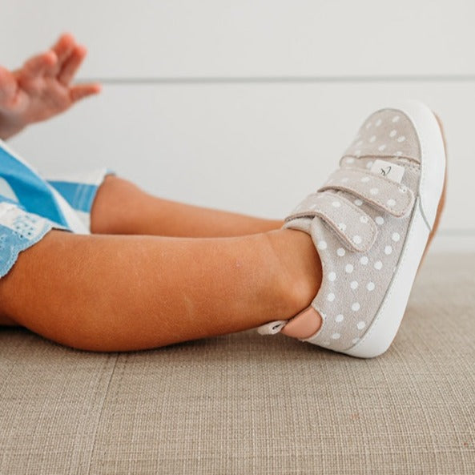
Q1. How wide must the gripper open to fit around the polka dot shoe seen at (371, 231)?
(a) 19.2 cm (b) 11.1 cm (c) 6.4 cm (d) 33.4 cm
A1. (c)

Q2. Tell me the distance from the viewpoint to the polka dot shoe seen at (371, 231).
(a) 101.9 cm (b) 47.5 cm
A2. (b)

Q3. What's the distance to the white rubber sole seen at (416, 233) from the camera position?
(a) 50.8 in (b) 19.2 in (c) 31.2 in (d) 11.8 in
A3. (b)

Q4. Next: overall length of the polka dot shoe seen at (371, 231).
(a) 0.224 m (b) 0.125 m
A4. (b)

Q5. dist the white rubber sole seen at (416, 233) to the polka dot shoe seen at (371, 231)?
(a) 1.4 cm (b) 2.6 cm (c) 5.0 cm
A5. (b)

